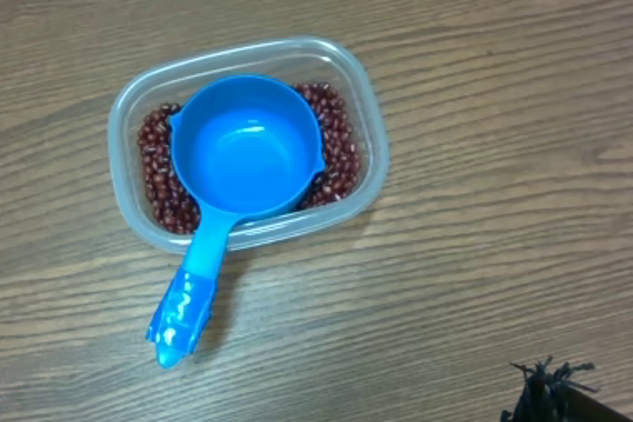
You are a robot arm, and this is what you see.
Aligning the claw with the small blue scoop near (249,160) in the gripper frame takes 0.3 in left and 2.1 in down.
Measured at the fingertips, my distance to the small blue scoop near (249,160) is 10.9 in.
